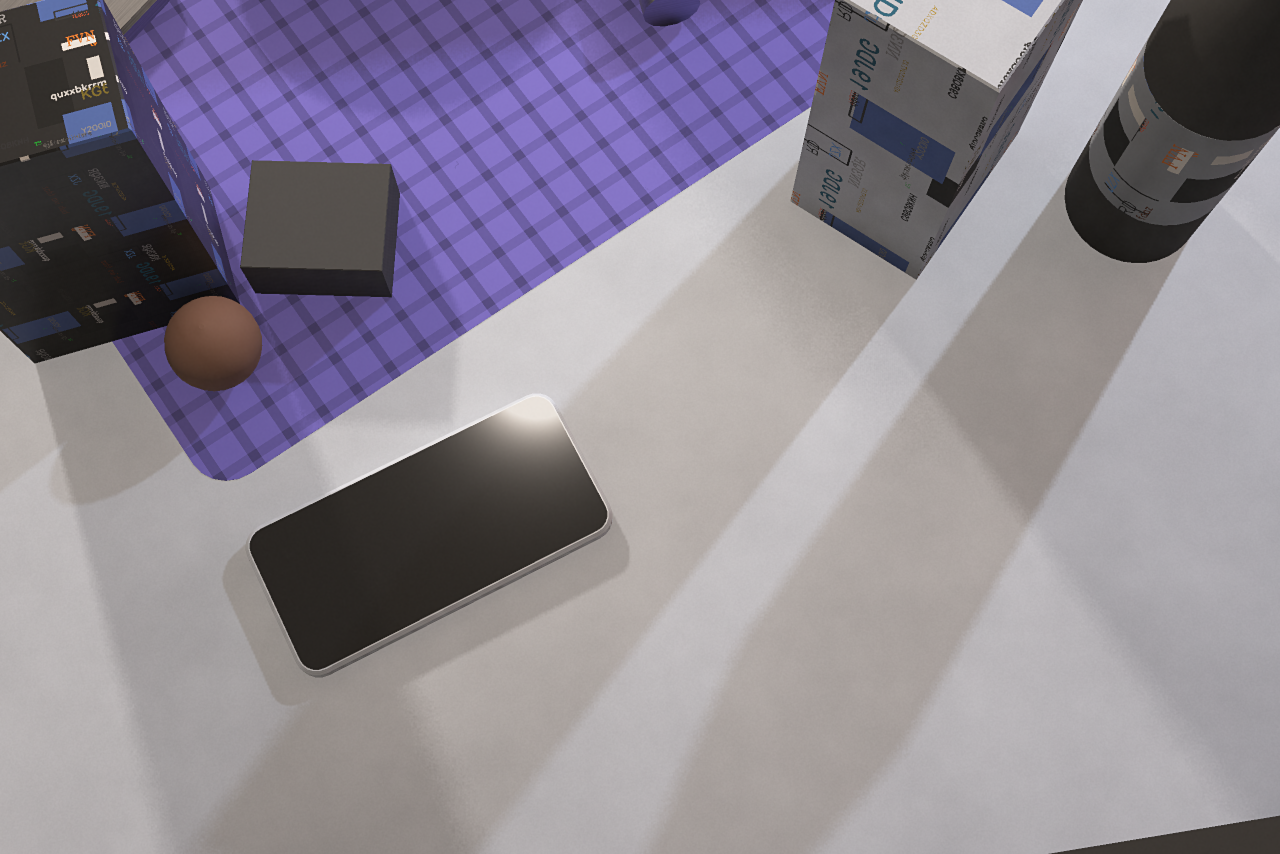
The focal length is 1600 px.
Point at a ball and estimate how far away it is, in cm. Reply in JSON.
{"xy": [213, 343], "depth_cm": 65.0}
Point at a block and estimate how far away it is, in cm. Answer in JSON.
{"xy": [321, 228], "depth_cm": 67.5}
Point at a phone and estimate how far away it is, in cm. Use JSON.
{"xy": [427, 534], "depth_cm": 65.8}
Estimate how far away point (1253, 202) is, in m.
0.715
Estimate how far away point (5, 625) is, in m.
0.654
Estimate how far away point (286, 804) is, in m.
0.633
